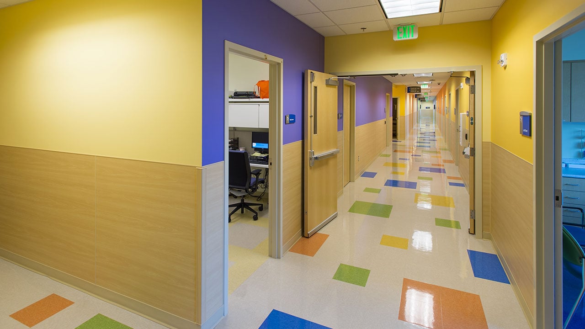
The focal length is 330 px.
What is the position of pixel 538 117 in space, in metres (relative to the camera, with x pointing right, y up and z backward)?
(1.61, 0.31, -2.17)

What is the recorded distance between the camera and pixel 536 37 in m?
2.20

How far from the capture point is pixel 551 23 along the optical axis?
78.5 inches

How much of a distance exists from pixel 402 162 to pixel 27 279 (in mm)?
8942

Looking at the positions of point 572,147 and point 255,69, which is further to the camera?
point 255,69

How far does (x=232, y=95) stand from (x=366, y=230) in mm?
3068

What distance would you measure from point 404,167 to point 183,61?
7.73 meters

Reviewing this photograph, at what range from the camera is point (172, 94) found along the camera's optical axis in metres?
2.29

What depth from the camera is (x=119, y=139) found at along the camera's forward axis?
2545mm

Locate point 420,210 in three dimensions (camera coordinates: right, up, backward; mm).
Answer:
(2015, -729, -5203)

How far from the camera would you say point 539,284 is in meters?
2.24

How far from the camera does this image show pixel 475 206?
4062mm

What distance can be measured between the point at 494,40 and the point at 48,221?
4926 mm

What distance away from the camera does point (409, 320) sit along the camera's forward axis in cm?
248

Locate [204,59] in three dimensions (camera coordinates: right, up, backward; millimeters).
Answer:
(-589, 702, -2205)

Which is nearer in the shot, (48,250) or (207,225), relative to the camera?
(207,225)

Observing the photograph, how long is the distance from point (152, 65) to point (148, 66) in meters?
0.04

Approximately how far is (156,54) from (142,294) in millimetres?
1792

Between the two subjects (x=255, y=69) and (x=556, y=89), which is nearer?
(x=556, y=89)

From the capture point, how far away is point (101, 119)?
8.62 ft

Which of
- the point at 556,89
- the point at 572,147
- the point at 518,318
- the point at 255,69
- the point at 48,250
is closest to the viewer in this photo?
the point at 556,89

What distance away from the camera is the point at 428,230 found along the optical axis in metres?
4.35

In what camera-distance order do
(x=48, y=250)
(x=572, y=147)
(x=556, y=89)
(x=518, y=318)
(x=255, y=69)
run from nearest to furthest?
(x=556, y=89), (x=518, y=318), (x=48, y=250), (x=572, y=147), (x=255, y=69)
